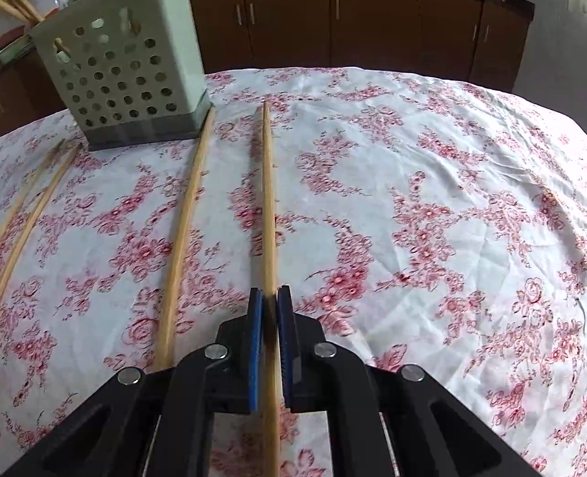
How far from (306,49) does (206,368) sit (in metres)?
1.394

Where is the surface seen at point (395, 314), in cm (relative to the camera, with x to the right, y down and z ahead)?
(4.9, 3.7, 12.6)

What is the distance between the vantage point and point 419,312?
12.6 cm

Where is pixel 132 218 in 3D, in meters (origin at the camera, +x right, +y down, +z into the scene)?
(-0.105, -0.012, 0.163)

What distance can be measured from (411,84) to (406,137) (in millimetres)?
124

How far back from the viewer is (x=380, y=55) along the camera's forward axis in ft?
3.692

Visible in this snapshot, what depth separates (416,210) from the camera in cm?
16.4

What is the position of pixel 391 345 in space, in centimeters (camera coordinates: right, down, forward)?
(4.5, 4.9, 11.8)

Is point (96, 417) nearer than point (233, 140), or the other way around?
point (96, 417)

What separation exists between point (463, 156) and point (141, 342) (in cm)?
25.9

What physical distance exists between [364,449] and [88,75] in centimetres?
26.8

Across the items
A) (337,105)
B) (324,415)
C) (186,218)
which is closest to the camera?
(324,415)

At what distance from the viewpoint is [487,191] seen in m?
0.174

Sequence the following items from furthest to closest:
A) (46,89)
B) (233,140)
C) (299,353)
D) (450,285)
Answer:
(46,89)
(233,140)
(450,285)
(299,353)

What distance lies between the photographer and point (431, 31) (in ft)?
3.205

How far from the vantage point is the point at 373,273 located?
0.140 metres

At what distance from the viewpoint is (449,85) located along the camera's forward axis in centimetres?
28.2

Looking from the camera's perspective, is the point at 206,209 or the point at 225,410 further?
the point at 206,209

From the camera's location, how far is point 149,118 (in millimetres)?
195

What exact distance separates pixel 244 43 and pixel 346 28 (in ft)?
1.585

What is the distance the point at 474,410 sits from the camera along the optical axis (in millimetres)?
94

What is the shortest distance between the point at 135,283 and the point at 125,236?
0.036 meters

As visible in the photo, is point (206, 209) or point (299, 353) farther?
point (206, 209)
